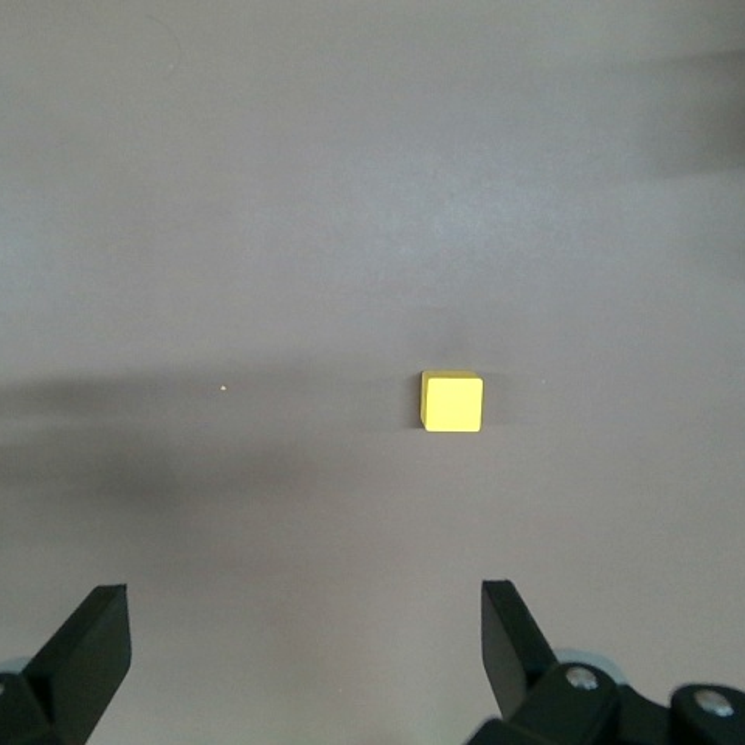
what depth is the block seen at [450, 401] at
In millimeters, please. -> 549 mm
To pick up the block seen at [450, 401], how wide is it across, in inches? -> 2.3 in
